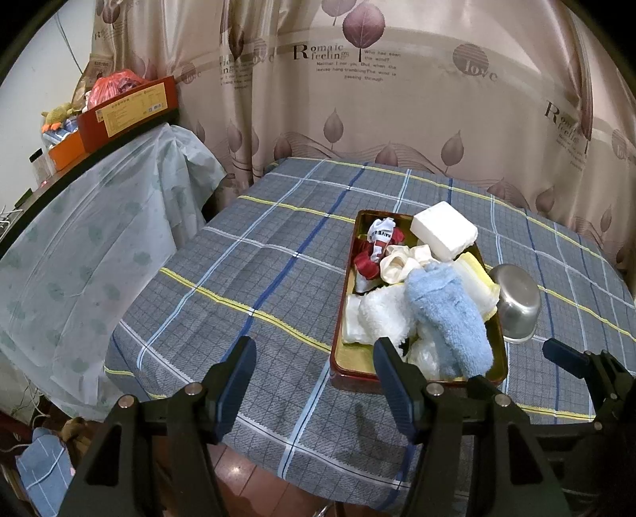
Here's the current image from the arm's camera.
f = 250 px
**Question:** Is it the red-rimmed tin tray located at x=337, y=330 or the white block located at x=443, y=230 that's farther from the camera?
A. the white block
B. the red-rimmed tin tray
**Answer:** A.

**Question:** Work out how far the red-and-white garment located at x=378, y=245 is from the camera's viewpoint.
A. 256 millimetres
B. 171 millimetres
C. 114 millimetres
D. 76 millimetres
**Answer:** A.

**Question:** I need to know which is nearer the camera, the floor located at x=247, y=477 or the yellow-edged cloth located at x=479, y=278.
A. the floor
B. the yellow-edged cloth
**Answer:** B.

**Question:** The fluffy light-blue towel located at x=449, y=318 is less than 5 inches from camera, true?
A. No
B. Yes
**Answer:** A.

